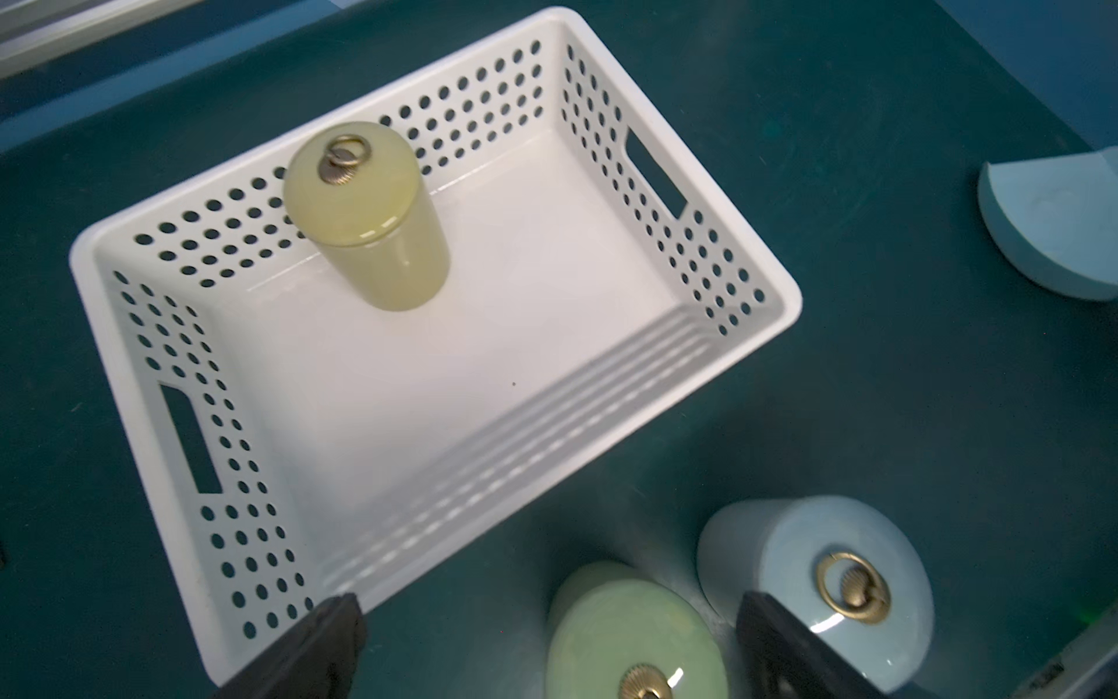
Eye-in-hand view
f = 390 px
The distance between the camera and the basket comes out to 27.2 centimetres.
The real-world width of the basket is close to 33.5 centimetres.
